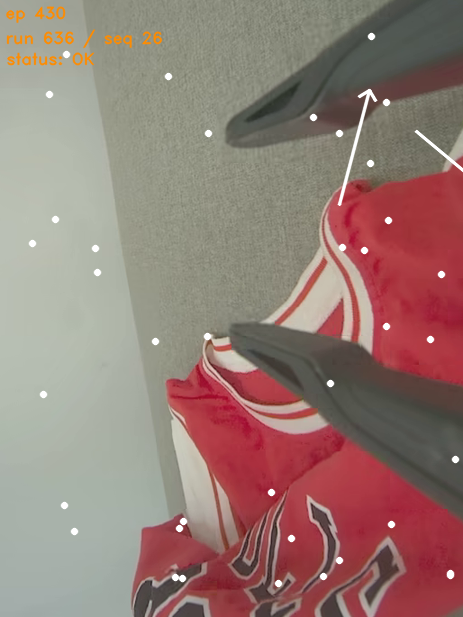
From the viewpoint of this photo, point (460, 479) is 6 cm away.
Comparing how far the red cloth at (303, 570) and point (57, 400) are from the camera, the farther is point (57, 400).
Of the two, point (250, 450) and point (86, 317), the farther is point (86, 317).
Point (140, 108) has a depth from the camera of 32 cm.
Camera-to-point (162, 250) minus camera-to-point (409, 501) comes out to 17 cm.
